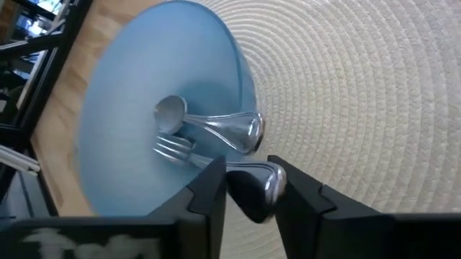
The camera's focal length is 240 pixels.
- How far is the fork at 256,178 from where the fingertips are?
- Looks like 0.9 in.
